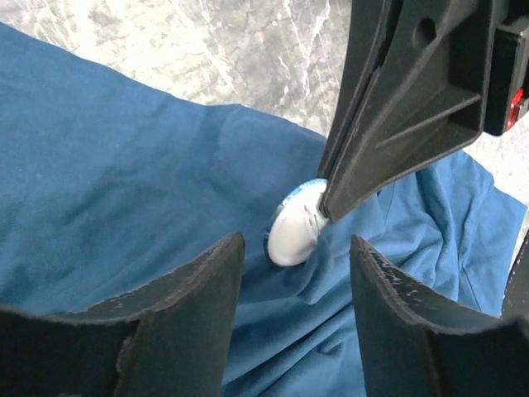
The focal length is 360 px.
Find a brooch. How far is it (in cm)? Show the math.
Pixel: (297, 234)
Opposite edges: (276, 264), (321, 179)
Size in pixels = √((321 − 276)² + (264 − 179)²) = 96 px
Real size ≈ 4.1 cm
Distance = focal length × real size / size in pixels = 360 × 4.1 / 96 = 15.4 cm
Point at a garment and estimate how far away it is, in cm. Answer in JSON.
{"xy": [85, 166], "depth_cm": 18.7}
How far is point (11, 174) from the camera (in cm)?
16.8
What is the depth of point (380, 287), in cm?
8.9
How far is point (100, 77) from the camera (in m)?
0.20
